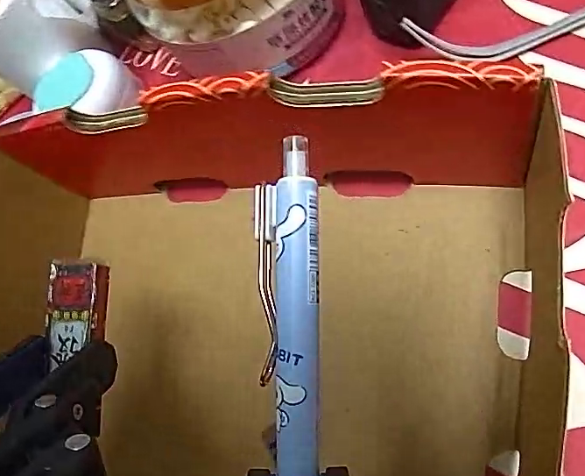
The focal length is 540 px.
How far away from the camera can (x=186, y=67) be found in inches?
11.22

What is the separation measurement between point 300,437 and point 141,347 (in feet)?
0.58

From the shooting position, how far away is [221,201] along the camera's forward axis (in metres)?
0.27

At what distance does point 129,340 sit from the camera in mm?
271

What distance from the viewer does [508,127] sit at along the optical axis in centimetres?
18.4

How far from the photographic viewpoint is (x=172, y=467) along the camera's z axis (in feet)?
0.80

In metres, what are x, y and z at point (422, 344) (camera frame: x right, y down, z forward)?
(0.056, 0.044, 0.224)

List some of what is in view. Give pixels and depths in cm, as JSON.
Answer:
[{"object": "blue pen", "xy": [293, 307], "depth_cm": 11.5}]

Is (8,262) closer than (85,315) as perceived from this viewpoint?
No

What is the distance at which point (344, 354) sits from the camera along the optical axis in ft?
0.76

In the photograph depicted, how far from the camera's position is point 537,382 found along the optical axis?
0.17 metres

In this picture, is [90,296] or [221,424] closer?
[90,296]

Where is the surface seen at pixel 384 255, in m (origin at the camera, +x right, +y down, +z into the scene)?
(0.041, 0.007, 0.240)

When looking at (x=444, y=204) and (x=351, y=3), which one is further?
(x=351, y=3)

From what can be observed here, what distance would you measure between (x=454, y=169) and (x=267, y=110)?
84 mm

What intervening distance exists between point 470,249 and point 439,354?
0.05 meters

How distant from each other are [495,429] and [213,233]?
0.16 m

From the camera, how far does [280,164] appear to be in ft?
0.80
